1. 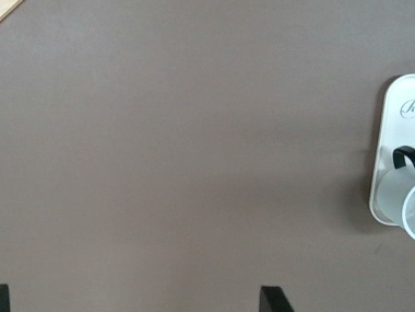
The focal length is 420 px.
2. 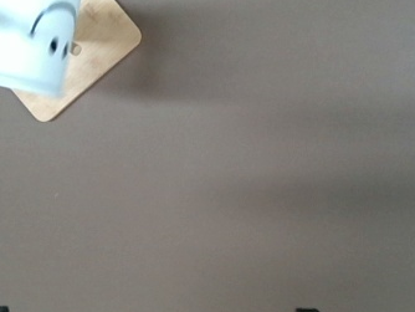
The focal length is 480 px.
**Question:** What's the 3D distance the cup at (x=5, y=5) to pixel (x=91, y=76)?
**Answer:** Somewhere around 285 mm.

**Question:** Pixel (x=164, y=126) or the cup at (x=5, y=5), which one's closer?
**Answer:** The cup at (x=5, y=5), by the look of it.

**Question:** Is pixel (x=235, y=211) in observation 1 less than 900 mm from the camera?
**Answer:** yes

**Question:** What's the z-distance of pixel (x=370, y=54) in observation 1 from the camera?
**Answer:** I'd estimate 619 mm.

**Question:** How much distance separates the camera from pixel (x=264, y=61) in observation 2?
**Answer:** Pixel (x=264, y=61) in observation 2 sits about 559 mm away.

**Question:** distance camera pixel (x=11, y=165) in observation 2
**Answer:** It's 582 mm away.

